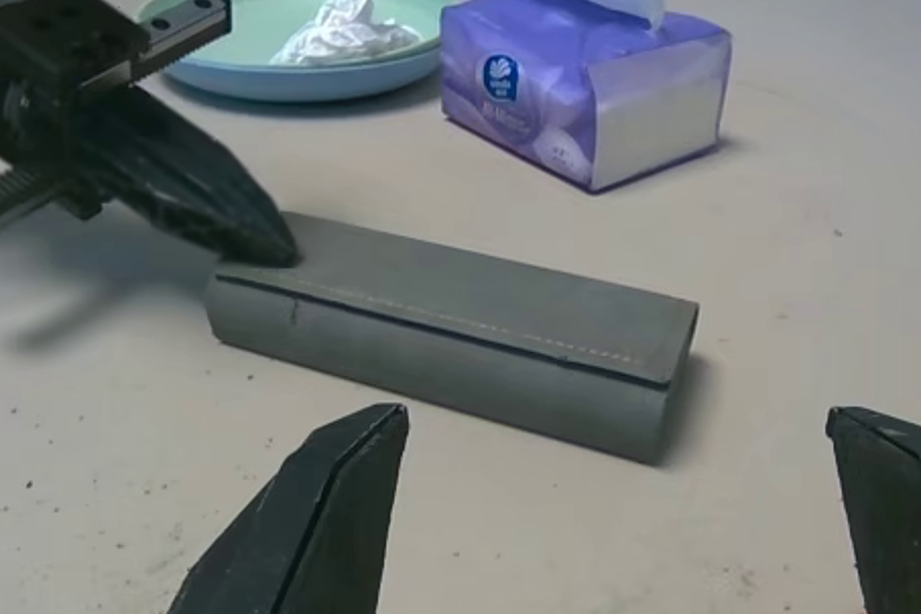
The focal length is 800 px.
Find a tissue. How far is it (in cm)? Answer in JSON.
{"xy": [570, 70], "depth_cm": 35.6}
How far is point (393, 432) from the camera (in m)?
0.115
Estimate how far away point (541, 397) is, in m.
0.233
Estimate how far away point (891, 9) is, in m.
0.716
